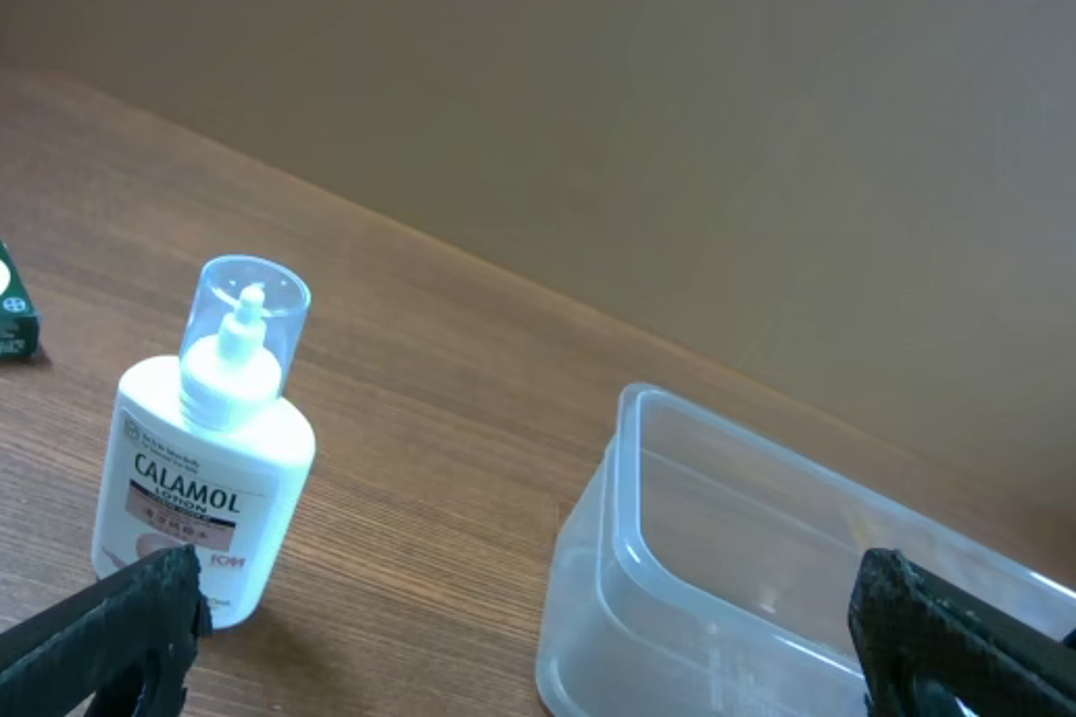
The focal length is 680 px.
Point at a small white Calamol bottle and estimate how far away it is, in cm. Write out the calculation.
Location: (211, 442)
Endpoints: (118, 398), (310, 468)
Size in the image = √((310 − 118)² + (468 − 398)²) = 204 px
Real size ≈ 5.8 cm
Depth = focal length × real size ÷ size in the image = 680 × 5.8 ÷ 204 = 19.3 cm
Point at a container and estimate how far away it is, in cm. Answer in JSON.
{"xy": [718, 536], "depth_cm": 36.7}
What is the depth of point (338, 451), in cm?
34.5
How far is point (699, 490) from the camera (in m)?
0.354
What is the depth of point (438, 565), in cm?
31.3
